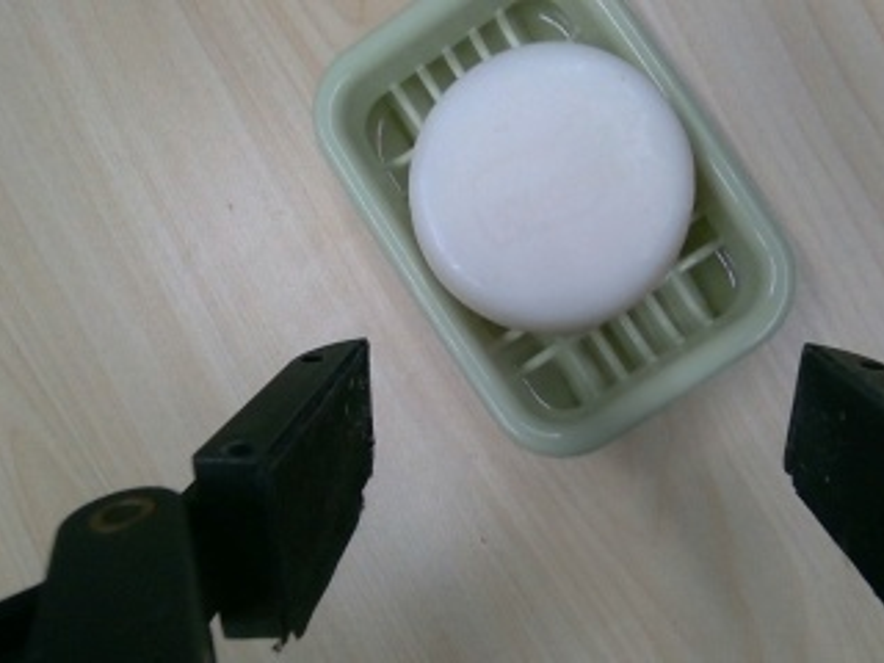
Operator: Toward the round white soap bar, does the soap dish at x=567, y=388 need to move up or down in the image?
(a) up (b) down
Robot: a
Operator: Would the robot find the round white soap bar too wide for its fingers, which open to 2 inches?
(a) Yes (b) No
Robot: a
